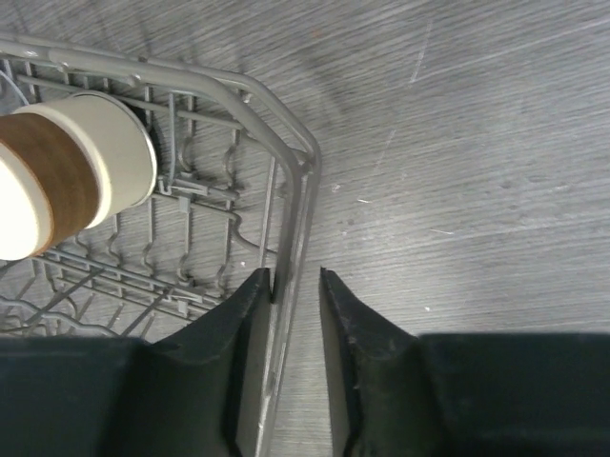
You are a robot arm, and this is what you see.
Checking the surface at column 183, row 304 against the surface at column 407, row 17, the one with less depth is the surface at column 407, row 17.
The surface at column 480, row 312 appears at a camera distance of 0.228 metres.
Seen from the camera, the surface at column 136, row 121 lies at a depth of 0.222 metres.
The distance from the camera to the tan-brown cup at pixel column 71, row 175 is 0.179 metres.
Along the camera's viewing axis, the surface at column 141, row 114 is 0.234 metres out.
